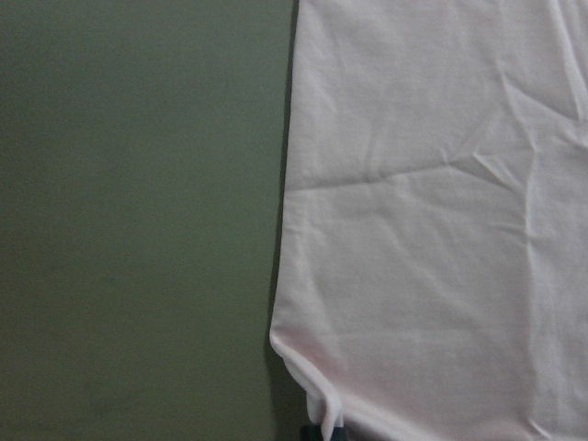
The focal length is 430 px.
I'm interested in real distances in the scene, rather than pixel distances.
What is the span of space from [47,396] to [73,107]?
0.11m

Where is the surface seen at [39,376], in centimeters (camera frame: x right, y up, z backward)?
(-9.6, -5.8, -16.0)

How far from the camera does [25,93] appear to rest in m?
0.17

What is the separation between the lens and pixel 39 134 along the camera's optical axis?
17.0cm

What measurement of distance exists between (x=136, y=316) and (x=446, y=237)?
0.13 metres

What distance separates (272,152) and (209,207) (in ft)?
0.11

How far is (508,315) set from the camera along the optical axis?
6.88 inches

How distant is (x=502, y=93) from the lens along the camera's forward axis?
0.609 ft

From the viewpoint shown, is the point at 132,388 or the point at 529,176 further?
the point at 529,176

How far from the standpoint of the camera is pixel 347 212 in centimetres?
17.5

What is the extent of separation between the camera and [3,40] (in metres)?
0.17

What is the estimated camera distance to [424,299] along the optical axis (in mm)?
173

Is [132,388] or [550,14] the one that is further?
[550,14]

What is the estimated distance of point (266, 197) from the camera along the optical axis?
0.17m

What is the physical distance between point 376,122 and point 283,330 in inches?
3.69

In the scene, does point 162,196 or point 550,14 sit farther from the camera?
point 550,14

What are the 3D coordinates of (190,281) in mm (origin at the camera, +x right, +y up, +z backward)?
(-41, -23, -168)

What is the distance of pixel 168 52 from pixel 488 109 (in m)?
0.14

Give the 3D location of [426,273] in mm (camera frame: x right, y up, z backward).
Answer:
(54, -21, -174)

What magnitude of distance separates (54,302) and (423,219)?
0.15 metres

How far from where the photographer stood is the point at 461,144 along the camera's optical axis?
18.2cm
